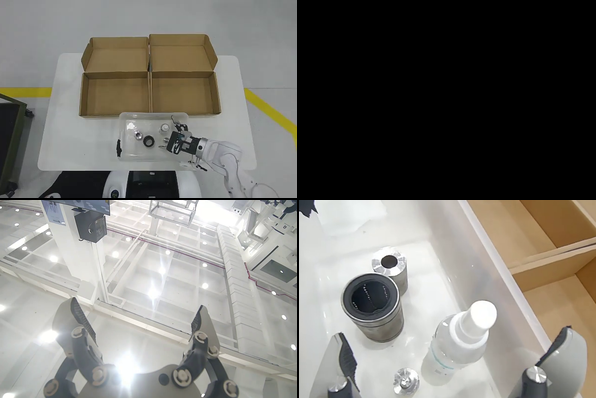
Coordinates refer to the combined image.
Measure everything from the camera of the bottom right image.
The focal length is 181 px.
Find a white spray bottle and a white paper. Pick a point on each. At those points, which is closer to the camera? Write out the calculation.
White spray bottle: at (460, 343), depth ~ 10.9 cm
White paper: at (349, 209), depth ~ 19.6 cm
Depths: 10.9 < 19.6
Answer: white spray bottle
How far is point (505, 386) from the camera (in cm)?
20.0
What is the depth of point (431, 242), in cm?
27.5
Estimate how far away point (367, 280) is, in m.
0.17
